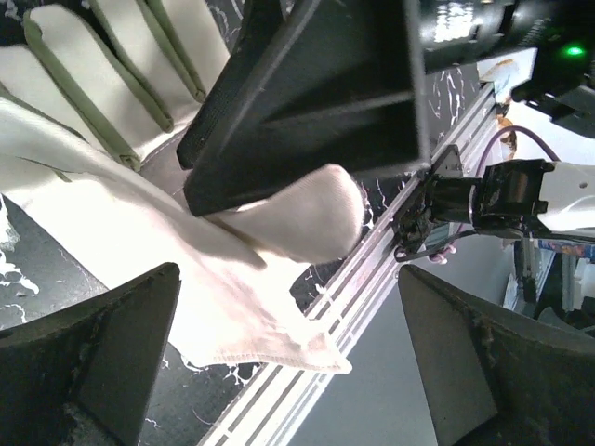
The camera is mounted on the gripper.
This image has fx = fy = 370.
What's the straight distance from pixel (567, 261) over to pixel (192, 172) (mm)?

1454 millimeters

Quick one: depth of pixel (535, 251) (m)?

It's roughly 0.910 meters from the lens.

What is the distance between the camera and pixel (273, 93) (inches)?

Estimated at 4.5 inches.

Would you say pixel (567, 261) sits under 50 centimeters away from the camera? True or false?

false

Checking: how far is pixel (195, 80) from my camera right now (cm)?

Estimated at 24.6 centimeters.

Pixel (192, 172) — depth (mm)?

Roughly 118 millimeters from the viewpoint.

